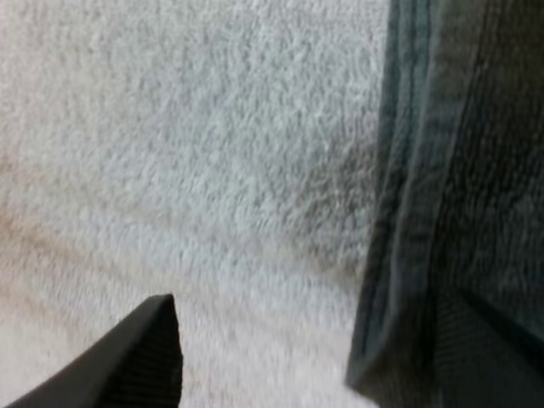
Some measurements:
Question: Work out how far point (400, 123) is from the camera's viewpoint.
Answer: 5.6 in

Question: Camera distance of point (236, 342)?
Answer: 7.9 in

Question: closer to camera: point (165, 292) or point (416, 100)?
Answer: point (416, 100)

